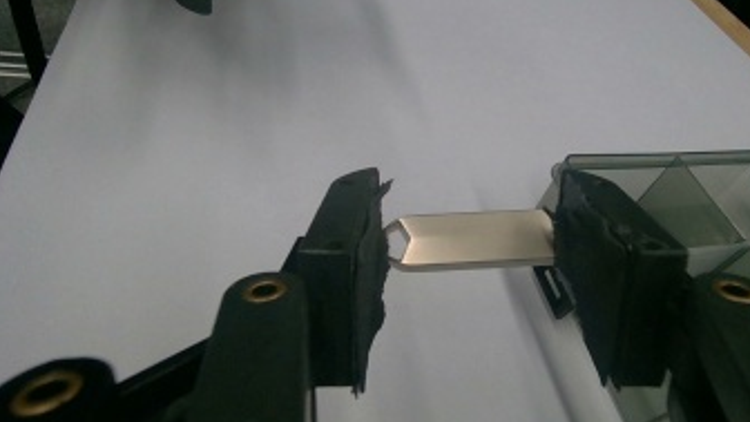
In the real world, the longest dimension of the small bent metal plate at column 478, row 240 is about 2.7 centimetres.
The small bent metal plate at column 478, row 240 is roughly 1.0 centimetres across.
